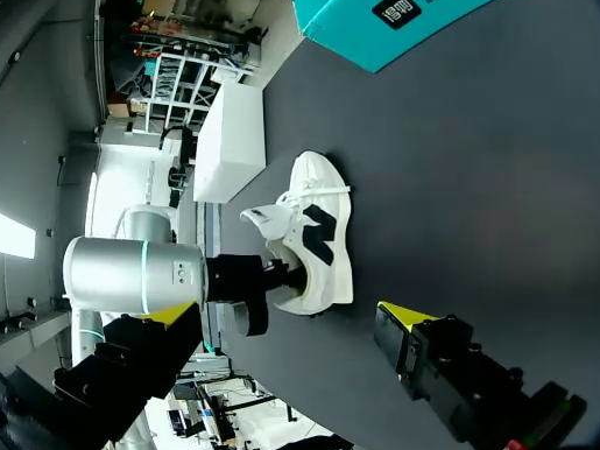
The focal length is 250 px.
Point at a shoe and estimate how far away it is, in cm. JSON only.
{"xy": [303, 227], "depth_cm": 37.8}
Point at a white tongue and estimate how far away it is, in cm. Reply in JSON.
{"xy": [273, 218], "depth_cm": 37.8}
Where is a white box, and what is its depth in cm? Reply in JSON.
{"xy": [231, 150], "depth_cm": 64.2}
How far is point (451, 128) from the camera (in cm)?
25.0
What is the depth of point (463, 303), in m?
0.227
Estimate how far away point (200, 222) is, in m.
1.499
